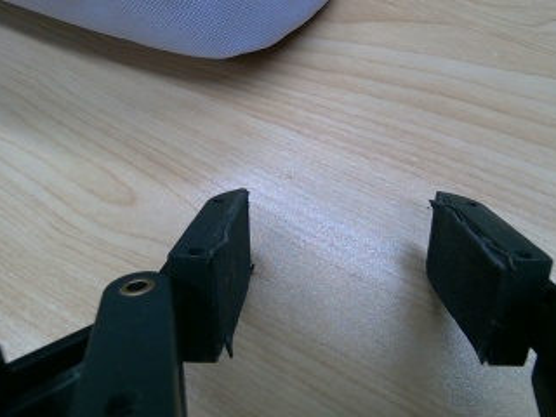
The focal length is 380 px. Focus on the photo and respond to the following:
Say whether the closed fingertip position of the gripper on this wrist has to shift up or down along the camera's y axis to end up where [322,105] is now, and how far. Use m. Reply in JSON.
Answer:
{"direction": "up", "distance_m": 0.044}

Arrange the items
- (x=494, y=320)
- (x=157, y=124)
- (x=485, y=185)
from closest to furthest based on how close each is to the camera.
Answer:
1. (x=494, y=320)
2. (x=485, y=185)
3. (x=157, y=124)

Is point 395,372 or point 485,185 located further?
point 485,185

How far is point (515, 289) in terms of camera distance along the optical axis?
63 mm

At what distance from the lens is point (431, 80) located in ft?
0.463

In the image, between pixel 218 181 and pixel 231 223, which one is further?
pixel 218 181

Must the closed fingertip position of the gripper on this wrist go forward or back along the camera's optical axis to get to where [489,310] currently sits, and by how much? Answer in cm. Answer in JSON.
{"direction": "back", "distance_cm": 4.5}

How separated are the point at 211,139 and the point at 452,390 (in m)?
0.104

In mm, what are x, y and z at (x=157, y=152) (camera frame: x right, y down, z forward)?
(-40, -19, 131)

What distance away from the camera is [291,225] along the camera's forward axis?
115mm

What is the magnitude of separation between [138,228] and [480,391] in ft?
0.340

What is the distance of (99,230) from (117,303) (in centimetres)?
6.2

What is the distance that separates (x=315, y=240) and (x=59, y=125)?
3.93 inches

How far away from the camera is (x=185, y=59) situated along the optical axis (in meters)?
0.153

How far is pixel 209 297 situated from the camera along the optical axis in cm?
6.9

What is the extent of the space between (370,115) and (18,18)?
6.18 inches

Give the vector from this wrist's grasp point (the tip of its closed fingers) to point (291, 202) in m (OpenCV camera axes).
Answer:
(-0.014, -0.008, 0.007)

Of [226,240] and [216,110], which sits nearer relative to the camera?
[226,240]

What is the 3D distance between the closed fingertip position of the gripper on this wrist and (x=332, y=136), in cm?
3.7

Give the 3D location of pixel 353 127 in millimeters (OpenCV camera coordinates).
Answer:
(27, -29, 132)

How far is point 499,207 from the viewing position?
113 mm

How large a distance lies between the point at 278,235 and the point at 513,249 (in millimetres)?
64

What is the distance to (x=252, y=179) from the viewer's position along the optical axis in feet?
0.405

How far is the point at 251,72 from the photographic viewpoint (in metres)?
0.148

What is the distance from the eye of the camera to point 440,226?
84 millimetres

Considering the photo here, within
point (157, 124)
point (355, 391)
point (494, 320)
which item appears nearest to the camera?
point (494, 320)

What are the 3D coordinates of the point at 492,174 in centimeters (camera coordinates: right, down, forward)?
(7.1, -1.1, 11.9)
